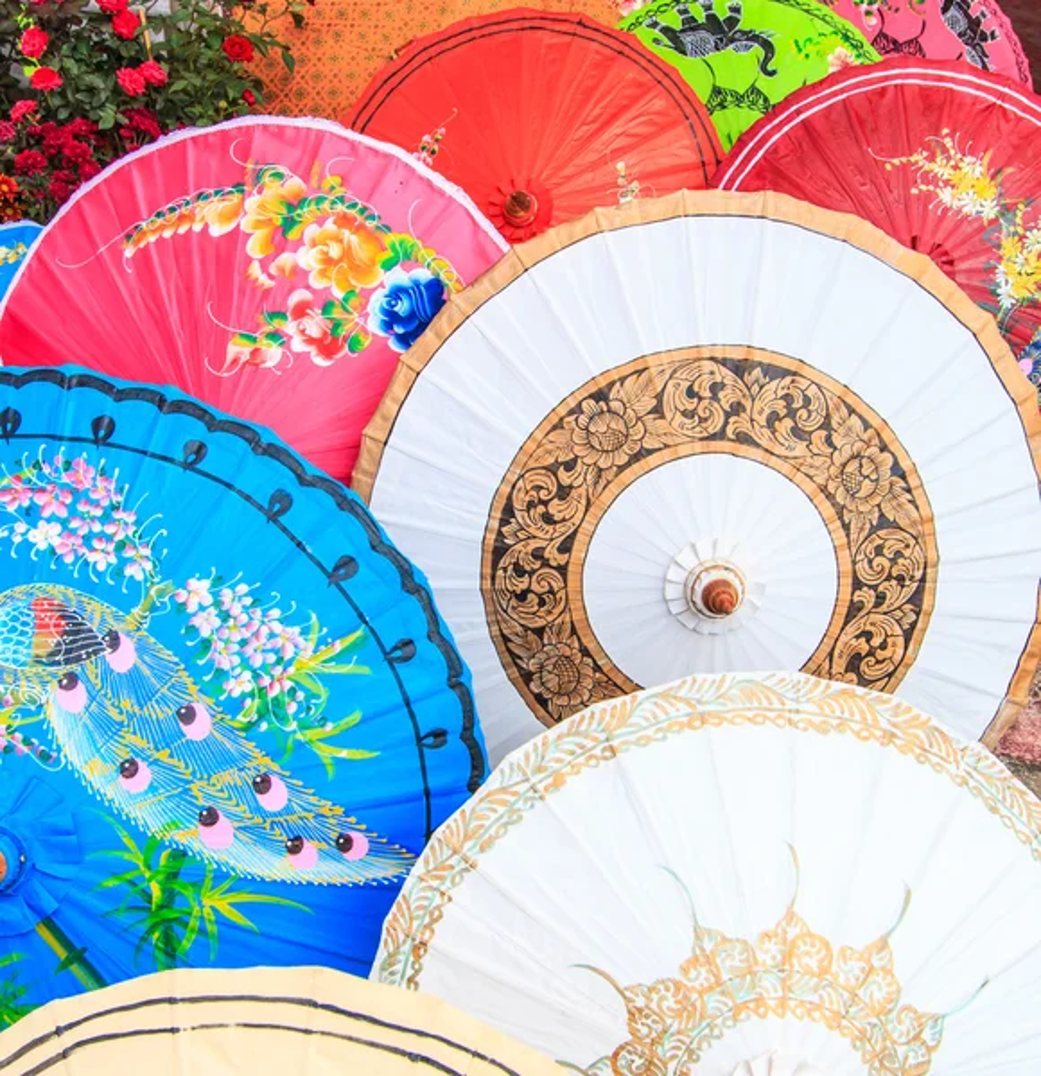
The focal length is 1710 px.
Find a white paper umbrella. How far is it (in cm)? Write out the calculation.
Location: (718, 467)
Endpoints: (368, 429), (1036, 499)
Size in pixels = √((1036 − 368)² + (499 − 429)²) = 672 px
Physical size ≈ 80.0 cm
Distance from the camera = focal length × physical size / size in pixels = 1710 × 80.0 / 672 = 203.6 cm
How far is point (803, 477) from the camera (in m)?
2.036
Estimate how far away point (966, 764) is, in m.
1.708
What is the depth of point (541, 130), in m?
2.411
